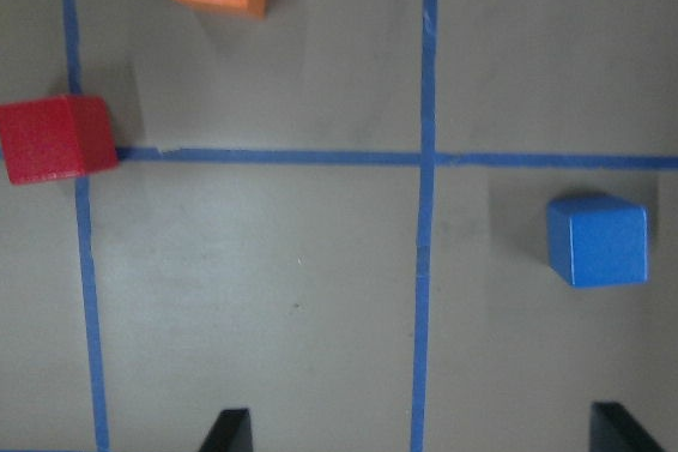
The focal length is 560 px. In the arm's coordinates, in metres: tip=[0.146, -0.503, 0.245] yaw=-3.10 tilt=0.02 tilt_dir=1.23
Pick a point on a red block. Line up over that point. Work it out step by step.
Red block: at (55, 138)
Spot straight below the gripper: (395, 252)
Error right in the image ~ -0.210 m
Error up in the image ~ 0.087 m
Image right, in the arm's axes = (cos(yaw), sin(yaw)) = (cos(-3.10), sin(-3.10)) = (-0.999, -0.042)
Image up, in the arm's axes = (-sin(yaw), cos(yaw)) = (0.042, -0.999)
Move = error right * image right + error up * image up = -0.210 * (-0.999, -0.042) + 0.087 * (0.042, -0.999) = (0.213, -0.078) m
Target = tip + move = (0.146, -0.503) + (0.213, -0.078) = (0.359, -0.581) m
Length of the move = sqrt(0.213**2 + (-0.078)**2) = 0.227 m
Lined up before the move (within 0.02 m)? 0.227 >= 0.02, so no
